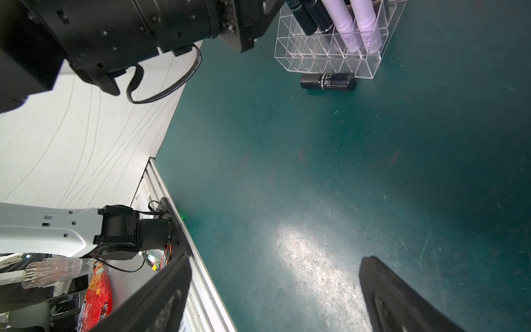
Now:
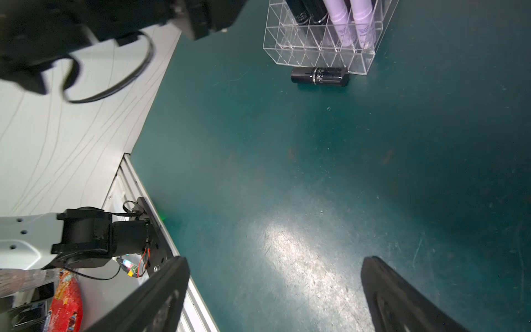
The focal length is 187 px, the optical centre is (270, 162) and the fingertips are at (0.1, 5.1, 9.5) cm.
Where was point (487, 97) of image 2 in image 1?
[493, 97]
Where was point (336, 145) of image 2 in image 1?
[343, 147]
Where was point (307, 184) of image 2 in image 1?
[316, 185]
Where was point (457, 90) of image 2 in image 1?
[463, 90]
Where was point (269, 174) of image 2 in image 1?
[280, 176]
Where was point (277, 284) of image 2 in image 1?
[287, 281]
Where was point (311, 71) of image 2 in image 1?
[320, 77]
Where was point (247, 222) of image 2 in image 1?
[260, 221]
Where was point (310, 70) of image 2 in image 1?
[319, 76]
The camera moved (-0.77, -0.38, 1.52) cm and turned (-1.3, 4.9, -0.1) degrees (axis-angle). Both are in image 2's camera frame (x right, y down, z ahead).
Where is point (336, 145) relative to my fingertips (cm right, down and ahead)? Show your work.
In image 1: (343, 147)
Lens distortion: small, but non-square pixels can throw off triangulation
Depth by eye ≈ 22.9 cm
Right of the camera ≈ 8.0 cm
Down from the camera ≈ -1.9 cm
From the fingertips = (right, down, depth) - fingertips = (8.0, -1.9, 22.9) - (0.1, 5.1, 9.5) = (7.9, -7.0, 13.4) cm
If I closed now, would that point be between the fingertips? no
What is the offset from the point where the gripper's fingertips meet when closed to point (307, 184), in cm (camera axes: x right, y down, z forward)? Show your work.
In image 1: (316, 185)
Lens distortion: small
Corrected for the turn = (316, 185) rotated by (1.3, -4.9, 0.1) degrees = (299, 180)
Shift in x = 299 - 307 = -8 px, too small to triangulate
Depth by eye ≈ 23.8 cm
Right of the camera = (x - centre x) · depth / focal length = (307 - 270) · 23.8 / 187 = 4.7 cm
Down from the camera = (y - centre y) · depth / focal length = (184 - 162) · 23.8 / 187 = 2.8 cm
From the fingertips = (right, down, depth) - fingertips = (4.7, 2.8, 23.8) - (0.1, 5.1, 9.5) = (4.6, -2.3, 14.3) cm
If I closed now, would that point be between the fingertips? no
